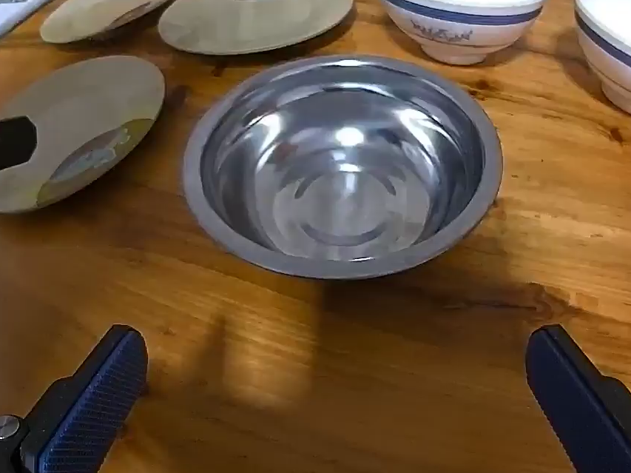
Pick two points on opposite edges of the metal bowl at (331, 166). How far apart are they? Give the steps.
Physical size ~ 12.6 cm
Edges: (183, 167), (501, 167)
Apparent size = 501 - 183 = 318 px
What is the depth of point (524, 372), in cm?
15.1
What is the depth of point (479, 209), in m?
0.154
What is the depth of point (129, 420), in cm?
14.6
